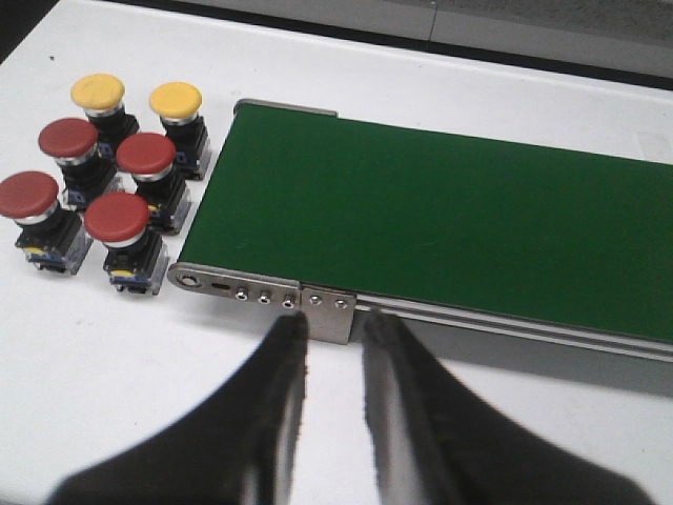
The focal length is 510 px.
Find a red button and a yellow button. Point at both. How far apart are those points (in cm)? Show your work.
Red button: pixel (28, 194), depth ≈ 32.7 cm
Yellow button: pixel (176, 100), depth ≈ 38.8 cm
Gap across the image ≈ 10.4 cm
Depth gap = 38.8 − 32.7 = 6.1 cm
Distance = √(gap across the image² + depth gap²) = √(10.4² + 6.1²) = 12.1 cm
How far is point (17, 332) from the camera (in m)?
0.350
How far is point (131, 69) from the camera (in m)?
0.521
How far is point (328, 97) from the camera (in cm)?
51.5
